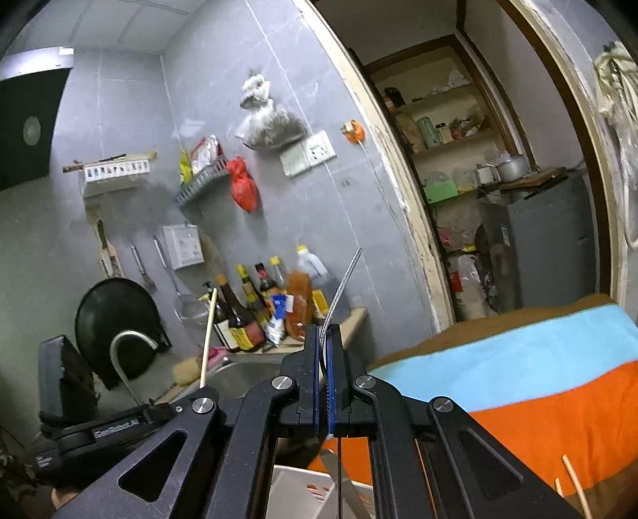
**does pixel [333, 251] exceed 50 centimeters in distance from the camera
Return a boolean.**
true

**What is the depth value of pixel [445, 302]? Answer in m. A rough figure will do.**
approximately 0.69 meters

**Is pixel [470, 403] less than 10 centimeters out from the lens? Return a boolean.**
false

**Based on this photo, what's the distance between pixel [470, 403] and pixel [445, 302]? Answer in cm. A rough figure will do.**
approximately 47 centimeters

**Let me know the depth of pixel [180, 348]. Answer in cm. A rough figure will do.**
approximately 74 centimeters

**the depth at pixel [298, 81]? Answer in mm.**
approximately 650 millimeters

